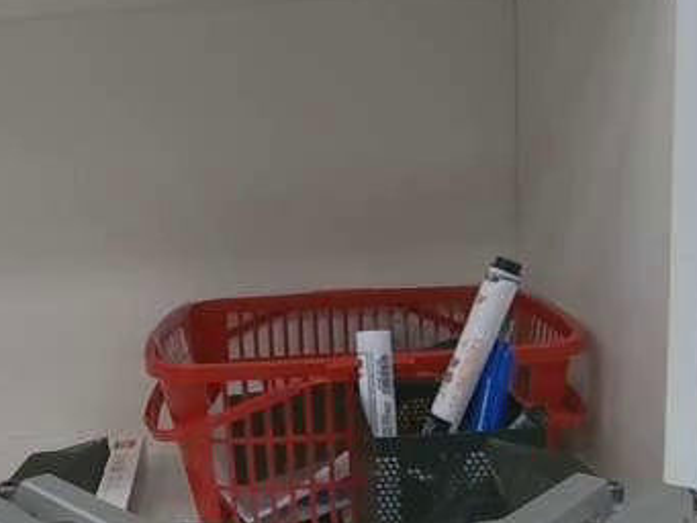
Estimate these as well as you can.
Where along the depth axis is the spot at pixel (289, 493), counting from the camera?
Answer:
Approx. 0.442 meters
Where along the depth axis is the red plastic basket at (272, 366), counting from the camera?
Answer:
Approx. 0.414 meters
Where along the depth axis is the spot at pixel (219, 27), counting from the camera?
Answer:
Approx. 0.564 meters
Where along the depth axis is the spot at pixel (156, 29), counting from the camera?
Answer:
Approx. 0.561 meters
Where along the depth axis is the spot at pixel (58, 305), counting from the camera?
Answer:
Approx. 0.585 meters
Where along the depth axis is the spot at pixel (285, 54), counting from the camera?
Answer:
Approx. 0.570 meters
